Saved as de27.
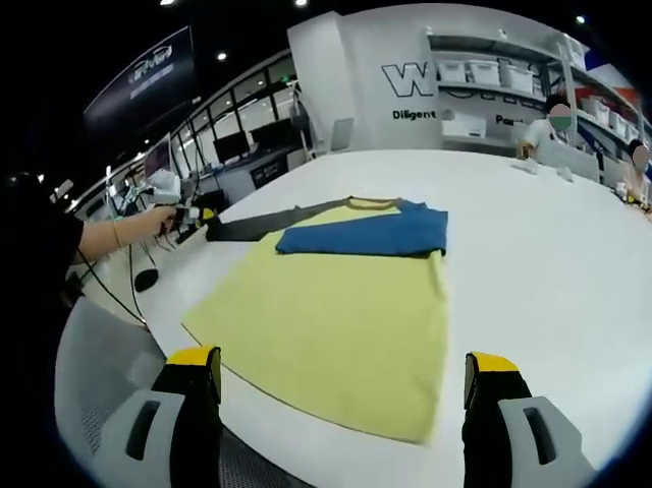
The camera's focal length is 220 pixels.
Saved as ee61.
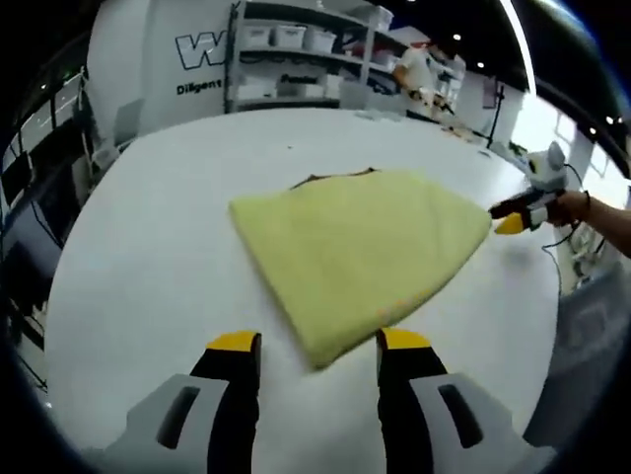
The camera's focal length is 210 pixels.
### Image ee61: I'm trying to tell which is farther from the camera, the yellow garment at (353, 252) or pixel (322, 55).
pixel (322, 55)

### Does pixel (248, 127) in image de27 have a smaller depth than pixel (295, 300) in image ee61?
no

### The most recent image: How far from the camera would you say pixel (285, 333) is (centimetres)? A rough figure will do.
14

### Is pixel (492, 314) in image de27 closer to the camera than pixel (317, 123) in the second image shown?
yes

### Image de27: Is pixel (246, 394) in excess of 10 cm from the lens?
yes

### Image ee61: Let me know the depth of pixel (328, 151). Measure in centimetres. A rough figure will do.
42

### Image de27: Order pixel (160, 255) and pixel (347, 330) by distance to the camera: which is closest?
pixel (347, 330)

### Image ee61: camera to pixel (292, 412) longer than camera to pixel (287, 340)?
no

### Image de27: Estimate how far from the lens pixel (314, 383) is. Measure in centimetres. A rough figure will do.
18

